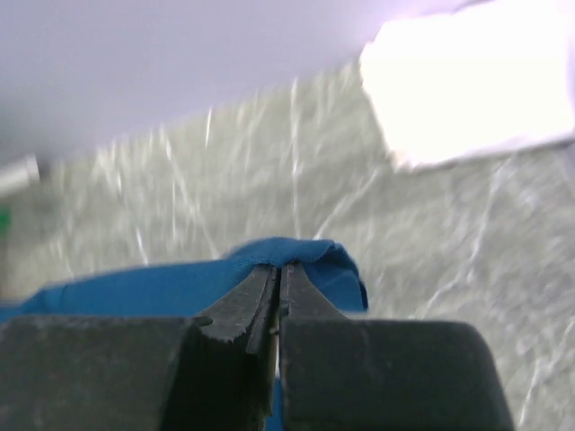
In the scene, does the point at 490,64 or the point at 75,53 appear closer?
the point at 75,53

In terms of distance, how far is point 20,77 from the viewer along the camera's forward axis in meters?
0.444

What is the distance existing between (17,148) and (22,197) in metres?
0.092

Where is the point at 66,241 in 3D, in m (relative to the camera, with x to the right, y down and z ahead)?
(-0.378, 0.045, 0.582)

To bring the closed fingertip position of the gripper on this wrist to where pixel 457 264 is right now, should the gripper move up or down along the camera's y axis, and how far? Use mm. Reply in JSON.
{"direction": "down", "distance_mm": 52}

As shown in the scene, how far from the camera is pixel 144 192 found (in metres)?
0.581

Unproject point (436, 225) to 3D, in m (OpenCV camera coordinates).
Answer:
(0.201, 0.017, 0.501)

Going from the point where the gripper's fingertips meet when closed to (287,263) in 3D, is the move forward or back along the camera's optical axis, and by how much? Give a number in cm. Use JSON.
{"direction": "back", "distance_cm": 2.3}

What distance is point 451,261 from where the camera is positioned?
487 millimetres

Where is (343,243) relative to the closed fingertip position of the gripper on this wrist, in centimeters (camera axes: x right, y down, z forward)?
(7.6, 2.5, 36.5)

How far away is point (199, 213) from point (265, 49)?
26.5 centimetres

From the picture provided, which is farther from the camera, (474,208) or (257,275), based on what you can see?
(474,208)

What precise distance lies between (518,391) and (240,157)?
502 mm

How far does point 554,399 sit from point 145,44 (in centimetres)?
67.7

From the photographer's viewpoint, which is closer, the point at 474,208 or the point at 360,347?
the point at 360,347

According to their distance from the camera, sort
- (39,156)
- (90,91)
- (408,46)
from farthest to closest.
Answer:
(39,156) > (408,46) > (90,91)

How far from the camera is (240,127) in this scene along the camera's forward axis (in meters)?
0.583

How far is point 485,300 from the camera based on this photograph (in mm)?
469

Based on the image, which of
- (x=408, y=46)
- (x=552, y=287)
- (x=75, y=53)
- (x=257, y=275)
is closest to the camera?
(x=257, y=275)

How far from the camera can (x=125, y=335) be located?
3.3cm

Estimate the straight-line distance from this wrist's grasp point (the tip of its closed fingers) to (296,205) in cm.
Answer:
39.0

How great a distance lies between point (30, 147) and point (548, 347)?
0.822 m

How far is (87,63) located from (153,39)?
9.2 centimetres

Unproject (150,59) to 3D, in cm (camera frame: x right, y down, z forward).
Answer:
(-19.4, -20.7, 47.1)

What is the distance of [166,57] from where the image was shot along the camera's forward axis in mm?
473

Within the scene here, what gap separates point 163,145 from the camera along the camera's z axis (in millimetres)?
596

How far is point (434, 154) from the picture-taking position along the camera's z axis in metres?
0.506
